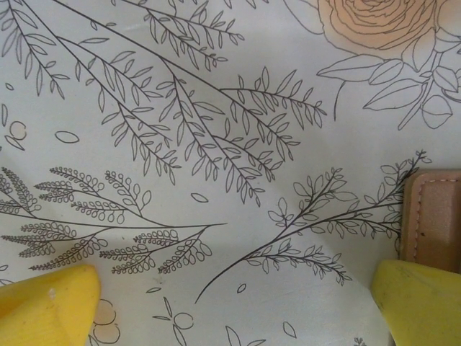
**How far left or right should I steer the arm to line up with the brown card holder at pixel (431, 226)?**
6.1 cm right

